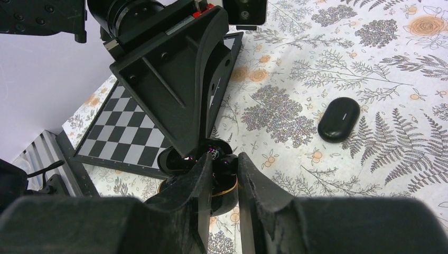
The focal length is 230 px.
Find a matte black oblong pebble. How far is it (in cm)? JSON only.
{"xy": [341, 115], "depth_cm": 28.6}
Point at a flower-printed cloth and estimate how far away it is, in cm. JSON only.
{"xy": [358, 50], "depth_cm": 35.2}
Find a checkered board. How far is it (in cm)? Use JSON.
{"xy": [123, 144], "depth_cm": 43.0}
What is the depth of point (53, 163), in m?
0.465
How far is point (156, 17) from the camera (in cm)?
17.8
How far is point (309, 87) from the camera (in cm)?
35.3
